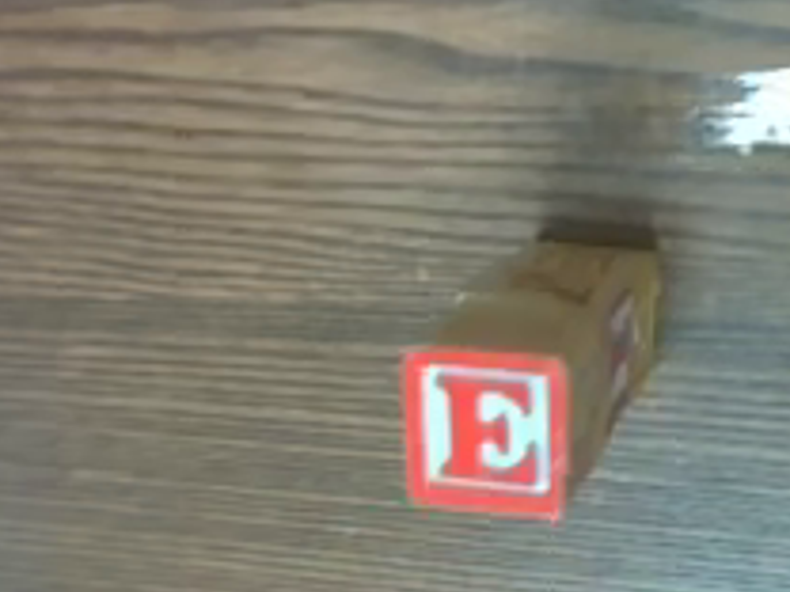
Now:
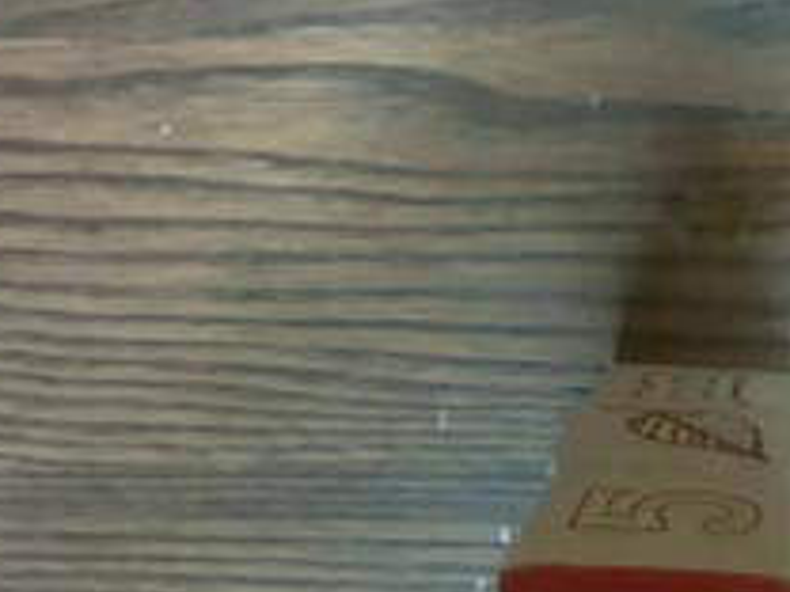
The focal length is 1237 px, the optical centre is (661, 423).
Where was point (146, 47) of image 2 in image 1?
[223, 12]
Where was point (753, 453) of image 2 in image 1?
[583, 297]
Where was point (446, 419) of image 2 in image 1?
[422, 275]
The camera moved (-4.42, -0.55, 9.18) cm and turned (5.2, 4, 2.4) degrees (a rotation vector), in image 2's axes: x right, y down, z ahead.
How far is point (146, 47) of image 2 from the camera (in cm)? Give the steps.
Match in image 1: (223, 12)
Lens distortion: small
With the camera's turn undone = (223, 12) rotated by (-5.2, -4, -2.4) degrees = (121, 144)
Parallax in y = 144 - 47 = 97 px
Pixels from centre = 144 - 423 = -279 px
Depth = (focal length * move down - pixels from centre * move ahead) / parallax = (1237 * (-0.55) - (-279) * 9.18) / 97 = (-680.35 - (-2561.22)) / 97 = 1880.87 / 97 = 19.4 cm
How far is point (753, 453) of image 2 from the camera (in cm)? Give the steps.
Match in image 1: (583, 297)
Lens distortion: small
With the camera's turn undone = (583, 297) rotated by (-5.2, -4, -2.4) degrees = (493, 414)
Parallax in x = 493 - 753 = -260 px
Pixels from centre = 493 - 661 = -168 px
Depth = (focal length * move right - pixels from centre * move ahead) / parallax = (1237 * (-4.42) - (-168) * 9.18) / (-260) = (-5467.54 - (-1542.24)) / (-260) = -3925.3 / (-260) = 15.1 cm
